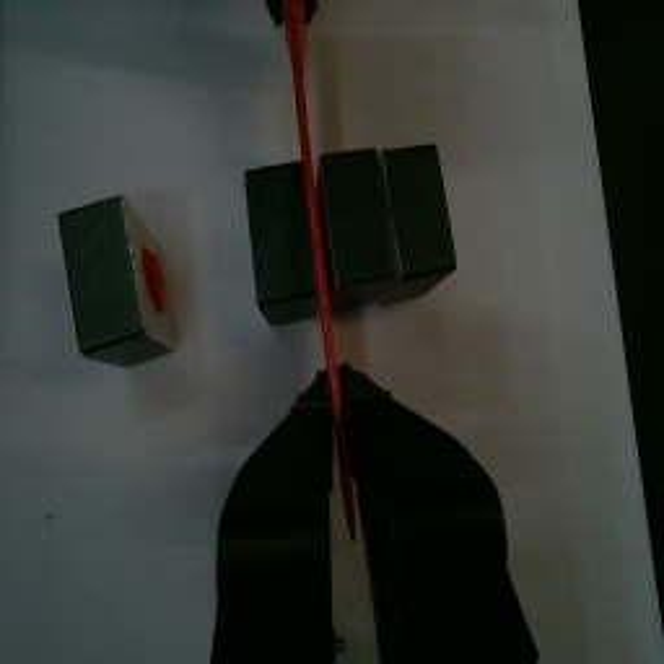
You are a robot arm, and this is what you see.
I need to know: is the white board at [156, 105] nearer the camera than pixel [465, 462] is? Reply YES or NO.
NO
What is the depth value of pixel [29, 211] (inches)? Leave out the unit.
6.2
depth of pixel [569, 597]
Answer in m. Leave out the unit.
0.159
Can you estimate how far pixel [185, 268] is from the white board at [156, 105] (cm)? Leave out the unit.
5.3
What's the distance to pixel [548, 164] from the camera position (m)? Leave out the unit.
0.178
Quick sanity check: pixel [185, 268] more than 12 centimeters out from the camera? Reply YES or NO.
YES
